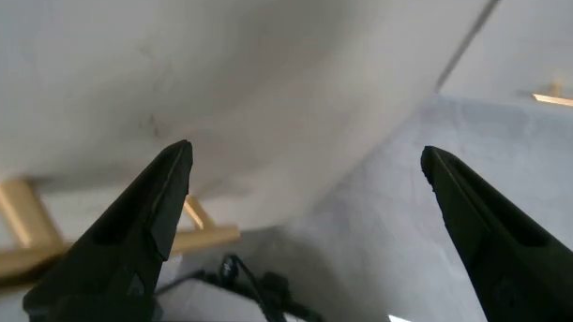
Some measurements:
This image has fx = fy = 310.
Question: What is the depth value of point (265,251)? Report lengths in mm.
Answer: About 772 millimetres.

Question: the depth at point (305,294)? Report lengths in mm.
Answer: It's 734 millimetres away.

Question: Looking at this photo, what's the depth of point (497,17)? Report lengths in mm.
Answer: Its depth is about 403 millimetres.

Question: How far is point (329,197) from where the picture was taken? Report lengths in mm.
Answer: The camera is 761 millimetres from point (329,197).

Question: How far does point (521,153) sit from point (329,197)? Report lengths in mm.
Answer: It comes to 440 millimetres.

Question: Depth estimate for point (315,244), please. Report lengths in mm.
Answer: Close to 748 millimetres.

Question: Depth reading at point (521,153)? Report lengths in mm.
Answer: Close to 683 millimetres.

